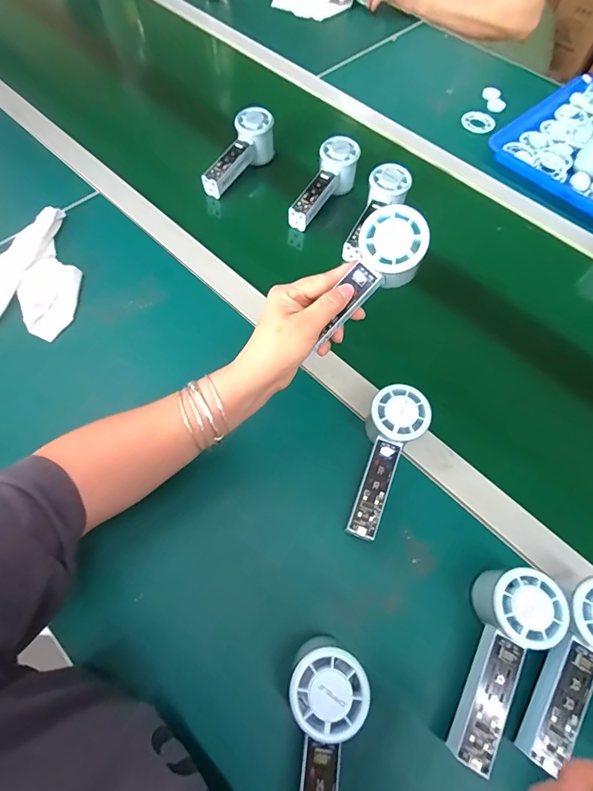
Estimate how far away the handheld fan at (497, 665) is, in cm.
33.0
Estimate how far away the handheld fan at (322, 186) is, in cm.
60.1
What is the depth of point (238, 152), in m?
0.608
